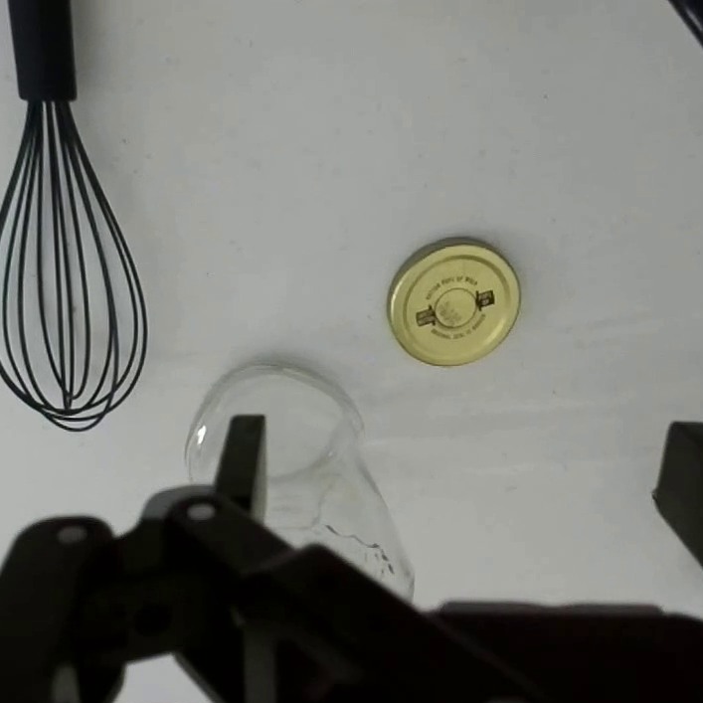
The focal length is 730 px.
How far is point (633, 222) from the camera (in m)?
0.364
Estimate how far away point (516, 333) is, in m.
0.385
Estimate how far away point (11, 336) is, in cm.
34.4
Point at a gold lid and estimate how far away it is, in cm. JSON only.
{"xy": [455, 286], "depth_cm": 36.0}
